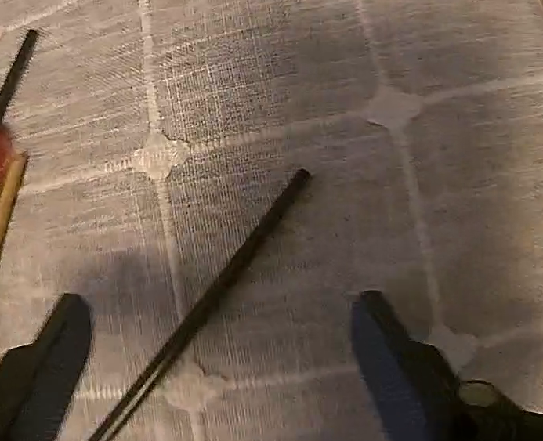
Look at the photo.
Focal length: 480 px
From the camera, how far is the surface at (211, 323)? Round it. Say it as you would aloud. -> Thirteen centimetres.
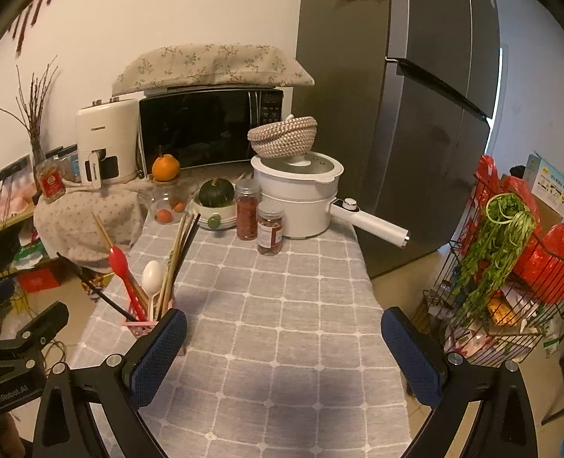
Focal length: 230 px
From the camera, how far is the surface at (155, 125)? Round it. Say it as you would aloud. -> Fifty-six centimetres.
